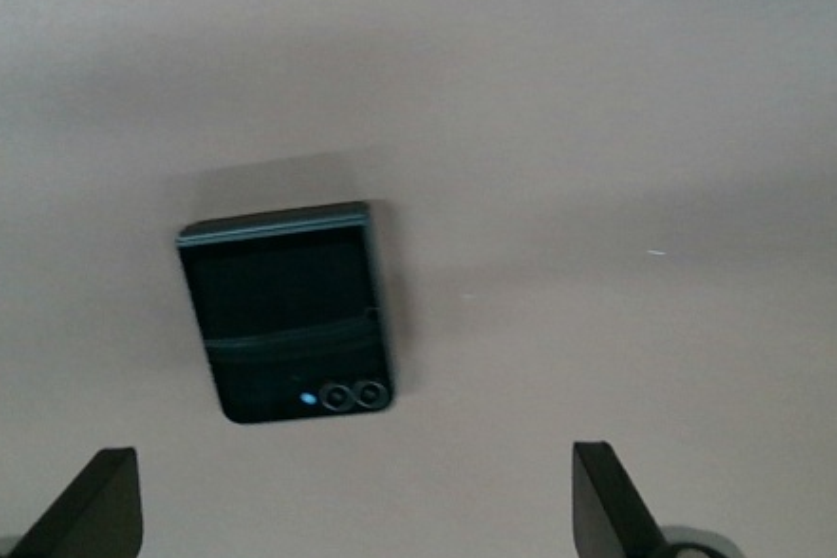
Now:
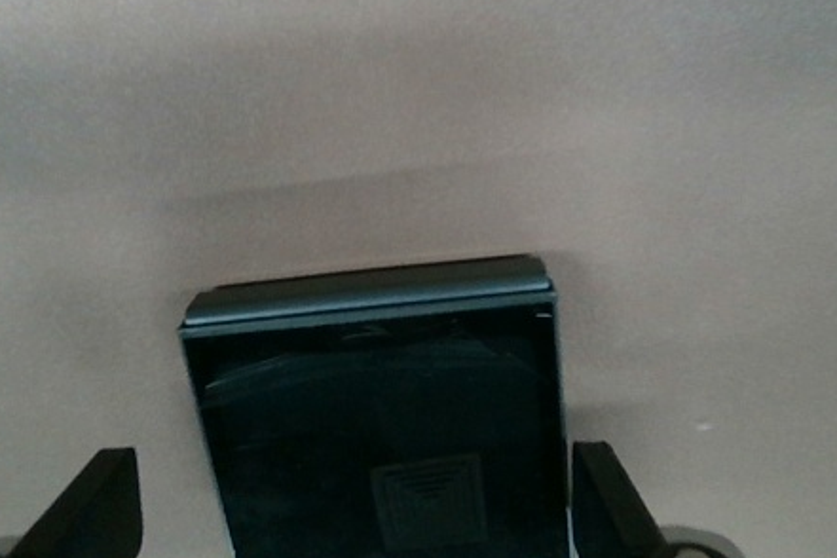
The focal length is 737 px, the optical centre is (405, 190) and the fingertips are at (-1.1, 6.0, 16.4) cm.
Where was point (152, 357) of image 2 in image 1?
[163, 259]
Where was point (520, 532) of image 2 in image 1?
[362, 350]
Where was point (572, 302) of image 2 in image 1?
[386, 224]
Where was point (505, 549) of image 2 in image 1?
[355, 360]
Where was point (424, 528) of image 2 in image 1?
[311, 349]
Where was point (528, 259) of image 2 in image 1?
[360, 203]
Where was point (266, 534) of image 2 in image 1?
[226, 352]
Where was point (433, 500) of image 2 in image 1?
[315, 333]
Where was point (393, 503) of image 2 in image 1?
[295, 336]
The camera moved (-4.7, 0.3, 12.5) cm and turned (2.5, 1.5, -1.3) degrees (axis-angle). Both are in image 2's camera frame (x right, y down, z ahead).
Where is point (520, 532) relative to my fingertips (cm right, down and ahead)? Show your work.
Same point in image 1: (362, 350)
Lens distortion: small
With the camera's turn undone = (362, 350) rotated by (-2.5, -1.5, 1.3) degrees = (338, 383)
Parallax in x = 338 − 520 = -182 px
Pixels from centre = 338 − 405 = -67 px
Depth = (focal length × move right − pixels from centre × move ahead) ÷ parallax = (737 × (-4.7) − (-67) × 12.5) ÷ (-182) = (-3463.9 − (-837.5)) ÷ (-182) = -2626.4 ÷ (-182) = 14.4 cm
Right of the camera = (x − centre x) × depth ÷ focal length = (520 − 405) × 14.4 ÷ 737 = 2.2 cm
Down from the camera = (y − centre y) × depth ÷ focal length = (532 − 190) × 14.4 ÷ 737 = 6.7 cm
Offset = (right, down, depth) − fingertips = (2.2, 6.7, 14.4) − (-1.1, 6.0, 16.4) = (3.3, 0.7, -2.0) cm
Would the fingertips close on that exact spot? maybe
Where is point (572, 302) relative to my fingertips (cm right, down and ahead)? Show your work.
Same point in image 1: (386, 224)
Lens distortion: small
With the camera's turn undone = (386, 224) rotated by (-2.5, -1.5, 1.3) degrees = (365, 256)
Parallax in x = 365 − 572 = -207 px
Pixels from centre = 365 − 405 = -40 px
Depth = (focal length × move right − pixels from centre × move ahead) ÷ parallax = (737 × (-4.7) − (-40) × 12.5) ÷ (-207) = (-3463.9 − (-500)) ÷ (-207) = -2963.9 ÷ (-207) = 14.3 cm
Right of the camera = (x − centre x) × depth ÷ focal length = (572 − 405) × 14.3 ÷ 737 = 3.2 cm
Down from the camera = (y − centre y) × depth ÷ focal length = (302 − 190) × 14.3 ÷ 737 = 2.2 cm
Offset = (right, down, depth) − fingertips = (3.2, 2.2, 14.3) − (-1.1, 6.0, 16.4) = (4.3, -3.8, -2.1) cm
Would the fingertips close on that exact spot? no
